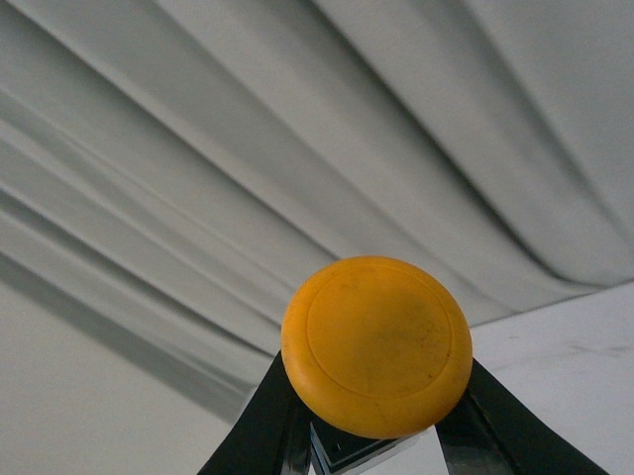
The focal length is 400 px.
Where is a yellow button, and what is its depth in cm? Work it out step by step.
Position in the image: (377, 356)
Edge pixels: (281, 347), (471, 347)
Apparent span = 471 − 281 = 190 px
Actual span ≈ 3.5 cm
Depth = focal length × actual span ÷ apparent span = 400 × 3.5 ÷ 190 = 7.4 cm
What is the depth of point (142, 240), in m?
0.545
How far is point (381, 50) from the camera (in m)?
0.256
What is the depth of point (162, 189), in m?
0.419
